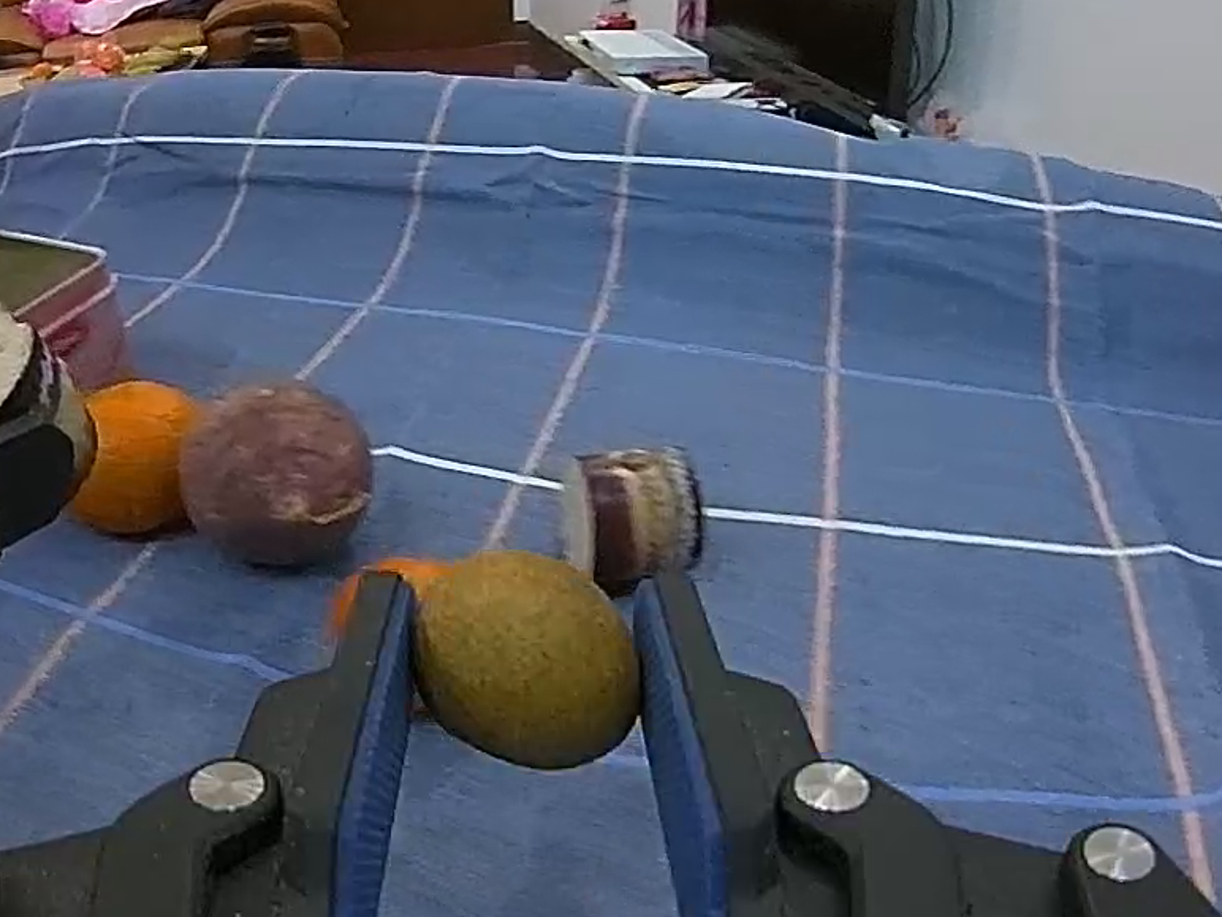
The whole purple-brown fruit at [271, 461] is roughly two inches across.
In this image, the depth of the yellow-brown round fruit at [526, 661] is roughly four inches.
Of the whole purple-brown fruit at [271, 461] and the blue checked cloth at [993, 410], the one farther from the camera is the blue checked cloth.
